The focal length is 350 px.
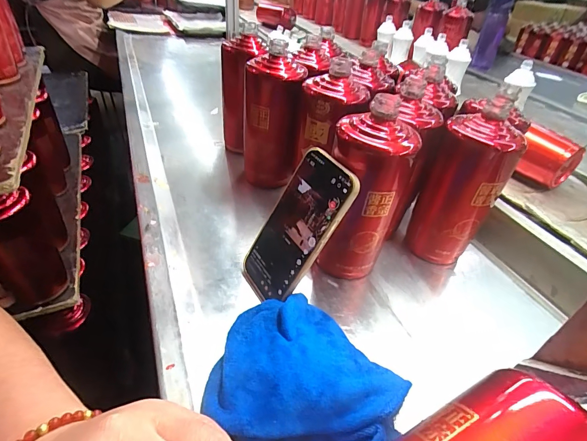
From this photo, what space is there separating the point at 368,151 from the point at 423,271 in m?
0.20

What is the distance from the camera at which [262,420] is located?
24.9 centimetres

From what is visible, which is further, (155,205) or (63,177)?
(63,177)

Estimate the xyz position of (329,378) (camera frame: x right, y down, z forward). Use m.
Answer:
(0.027, 0.121, 0.266)

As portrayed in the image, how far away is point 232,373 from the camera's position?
0.27 metres

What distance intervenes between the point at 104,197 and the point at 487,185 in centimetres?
108.5

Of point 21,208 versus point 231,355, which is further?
point 21,208

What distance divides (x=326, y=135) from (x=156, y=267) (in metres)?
0.26

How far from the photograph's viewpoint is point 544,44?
1.55m

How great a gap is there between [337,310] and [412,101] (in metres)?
0.24

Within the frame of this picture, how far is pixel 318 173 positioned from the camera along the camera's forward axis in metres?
0.34

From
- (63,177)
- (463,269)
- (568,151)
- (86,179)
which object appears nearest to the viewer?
(463,269)

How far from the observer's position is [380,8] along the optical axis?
1.37 meters

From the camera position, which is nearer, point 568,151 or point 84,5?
point 568,151

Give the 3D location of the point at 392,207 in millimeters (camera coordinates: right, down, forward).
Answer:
(100, -13, 349)

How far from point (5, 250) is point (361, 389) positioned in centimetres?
47.9

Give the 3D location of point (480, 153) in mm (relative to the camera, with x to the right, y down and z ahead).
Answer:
(196, -70, 361)

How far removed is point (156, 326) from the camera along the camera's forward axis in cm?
33.0

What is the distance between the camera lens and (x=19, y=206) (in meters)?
0.45

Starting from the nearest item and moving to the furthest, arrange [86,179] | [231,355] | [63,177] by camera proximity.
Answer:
[231,355], [63,177], [86,179]

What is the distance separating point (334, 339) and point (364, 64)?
1.168ft

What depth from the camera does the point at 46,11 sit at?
1.13 metres

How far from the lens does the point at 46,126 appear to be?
66.2 cm
